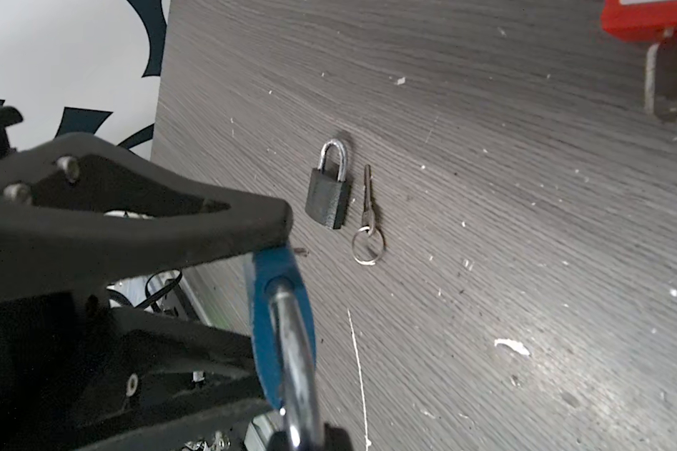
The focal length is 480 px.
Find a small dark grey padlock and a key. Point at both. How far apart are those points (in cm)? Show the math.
Small dark grey padlock: pixel (330, 187), depth ≈ 29.6 cm
Key: pixel (368, 241), depth ≈ 28.3 cm
Difference in the image plane ≈ 3.6 cm
Depth difference = 29.6 − 28.3 = 1.3 cm
Total distance = √(difference in the image plane² + depth difference²) = √(3.6² + 1.3²) = 3.8 cm
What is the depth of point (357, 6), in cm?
29.5
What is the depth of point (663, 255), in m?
0.16
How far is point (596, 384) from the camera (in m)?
0.18
